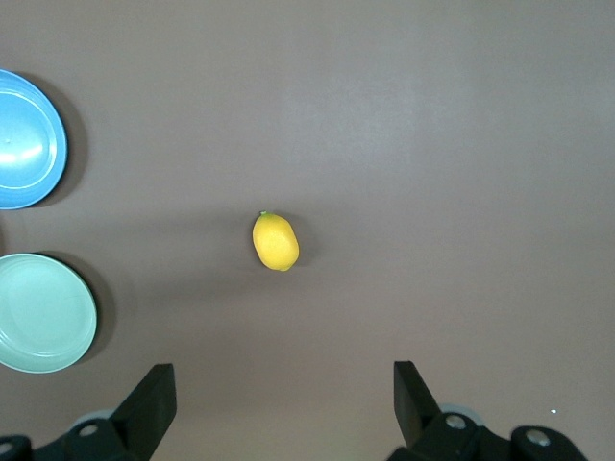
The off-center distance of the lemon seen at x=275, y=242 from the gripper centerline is 3.4 cm left.
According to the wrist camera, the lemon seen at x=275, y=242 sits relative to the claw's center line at 0.3 cm up.
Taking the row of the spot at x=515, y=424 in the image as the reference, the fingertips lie above it.
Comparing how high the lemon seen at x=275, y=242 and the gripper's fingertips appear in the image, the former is higher.
